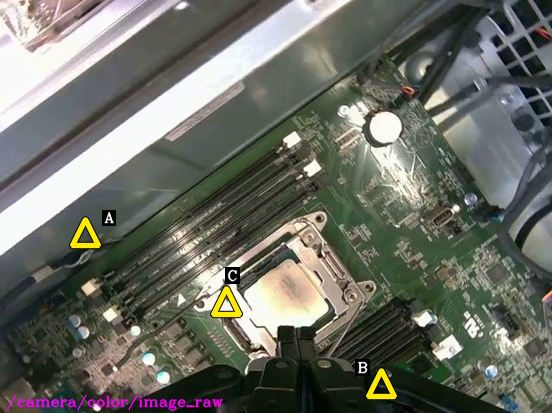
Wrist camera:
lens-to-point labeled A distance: 15.2 centimetres
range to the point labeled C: 21.4 centimetres
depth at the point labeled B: 10.3 centimetres
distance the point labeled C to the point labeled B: 12.7 centimetres
